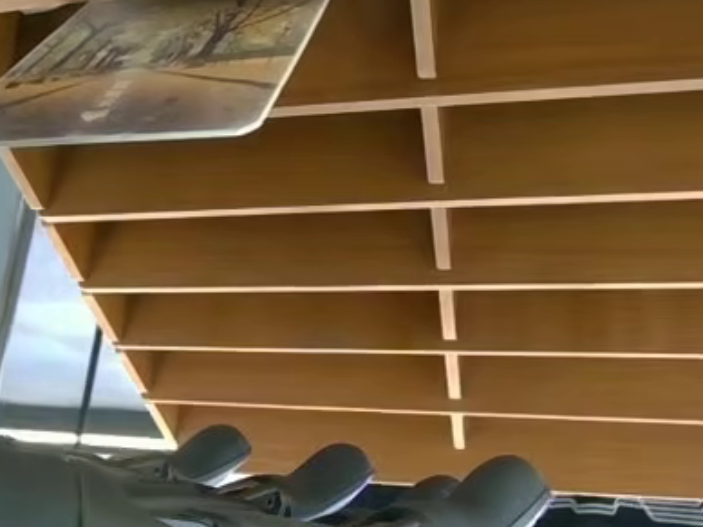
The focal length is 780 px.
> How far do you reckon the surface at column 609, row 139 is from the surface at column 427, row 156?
37 millimeters
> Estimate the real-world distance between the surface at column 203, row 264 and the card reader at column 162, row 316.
Not in this picture
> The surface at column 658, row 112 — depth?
163 millimeters
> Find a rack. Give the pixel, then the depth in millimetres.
column 665, row 222, 178 millimeters
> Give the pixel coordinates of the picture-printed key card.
column 138, row 51
